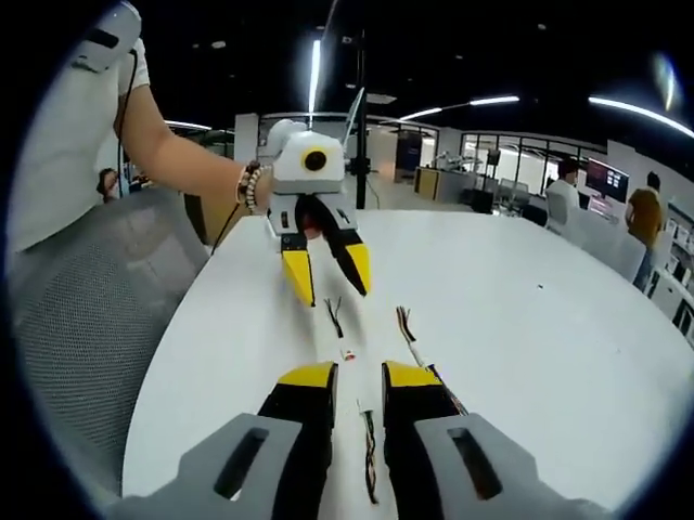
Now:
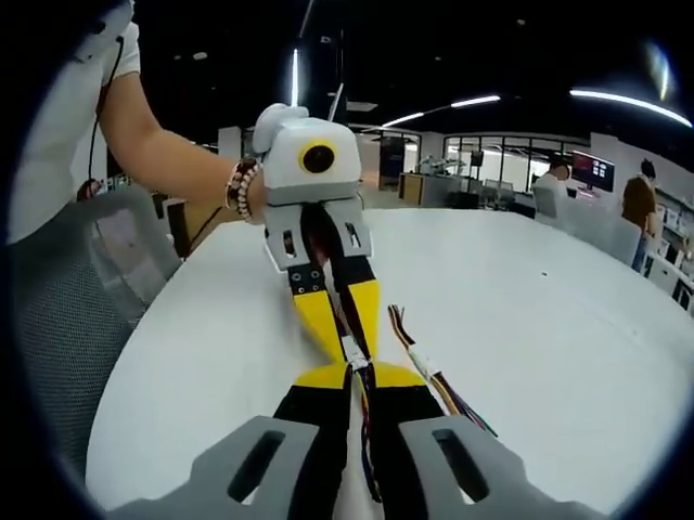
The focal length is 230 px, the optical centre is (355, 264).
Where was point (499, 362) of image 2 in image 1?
[483, 361]
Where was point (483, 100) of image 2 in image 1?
[501, 100]
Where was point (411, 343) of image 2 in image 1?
[413, 340]
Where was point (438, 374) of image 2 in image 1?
[432, 368]
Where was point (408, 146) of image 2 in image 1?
[425, 140]
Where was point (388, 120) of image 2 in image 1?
[406, 114]
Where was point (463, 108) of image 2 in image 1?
[482, 107]
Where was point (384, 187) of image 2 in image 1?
[400, 180]
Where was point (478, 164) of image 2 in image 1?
[495, 163]
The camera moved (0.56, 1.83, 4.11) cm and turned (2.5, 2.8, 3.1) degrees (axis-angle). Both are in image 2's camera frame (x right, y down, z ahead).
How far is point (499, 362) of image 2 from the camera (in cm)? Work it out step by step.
Same point in image 1: (483, 361)
Lens distortion: too large to triangulate
Depth ≈ 15.2 cm
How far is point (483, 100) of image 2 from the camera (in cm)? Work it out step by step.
Same point in image 1: (501, 100)
Lens distortion: too large to triangulate
Depth ≈ 319.8 cm
